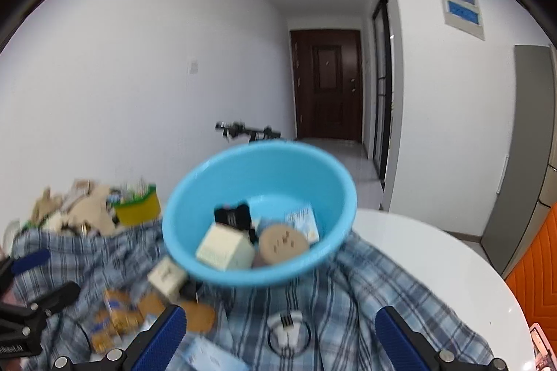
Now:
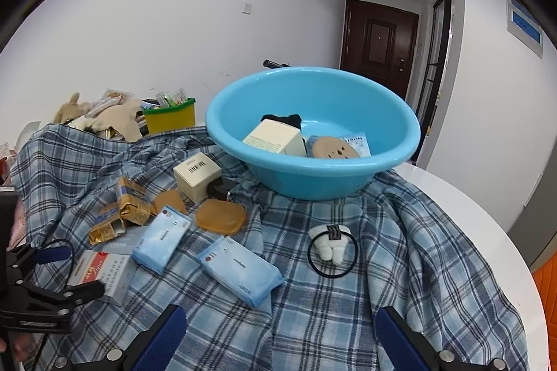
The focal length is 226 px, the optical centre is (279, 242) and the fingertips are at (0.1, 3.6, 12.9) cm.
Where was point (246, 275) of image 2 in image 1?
[221, 370]
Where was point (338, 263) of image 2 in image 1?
[294, 346]
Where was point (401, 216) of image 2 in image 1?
[351, 285]
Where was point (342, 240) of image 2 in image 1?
[294, 327]
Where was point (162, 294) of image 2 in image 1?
out of view
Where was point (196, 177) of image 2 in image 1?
[168, 285]
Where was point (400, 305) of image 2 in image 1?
[352, 370]
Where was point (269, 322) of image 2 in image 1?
out of view
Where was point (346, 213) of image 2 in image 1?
[299, 295]
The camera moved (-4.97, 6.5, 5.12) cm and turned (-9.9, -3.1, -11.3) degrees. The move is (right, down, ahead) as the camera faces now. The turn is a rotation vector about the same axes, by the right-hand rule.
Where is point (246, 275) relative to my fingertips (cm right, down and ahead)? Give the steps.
In image 1: (221, 370)
Lens distortion: too large to triangulate
Depth by eye ≈ 20.6 cm
Right of the camera = (x - centre x) · depth / focal length = (246 - 279) · 20.6 / 226 = -3.0 cm
Down from the camera = (y - centre y) · depth / focal length = (275 - 242) · 20.6 / 226 = 3.0 cm
Offset = (right, down, depth) - fingertips = (-3.0, 3.0, 20.6) - (0.1, 3.6, 12.9) = (-3.1, -0.6, 7.7) cm
Is that point where the fingertips would close? no
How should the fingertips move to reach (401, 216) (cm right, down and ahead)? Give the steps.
In image 1: (351, 285)
Lens distortion: too large to triangulate
Depth by eye ≈ 27.0 cm
Right of the camera ≈ 16.5 cm
Down from the camera ≈ -3.6 cm
Offset = (right, down, depth) - fingertips = (16.5, -3.6, 27.0) - (0.1, 3.6, 12.9) = (16.4, -7.2, 14.1) cm
Is that point where the fingertips would close? no
